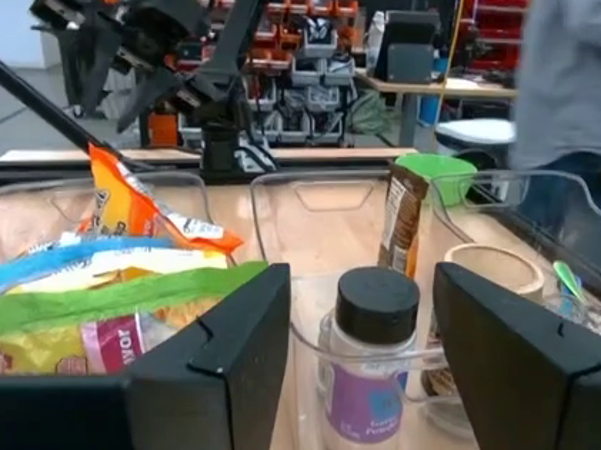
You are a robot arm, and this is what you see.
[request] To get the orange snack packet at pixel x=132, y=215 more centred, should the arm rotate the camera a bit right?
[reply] No
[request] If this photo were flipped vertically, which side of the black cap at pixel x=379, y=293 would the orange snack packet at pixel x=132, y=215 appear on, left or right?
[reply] Left
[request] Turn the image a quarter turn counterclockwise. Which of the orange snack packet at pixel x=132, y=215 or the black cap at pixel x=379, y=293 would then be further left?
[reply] The orange snack packet
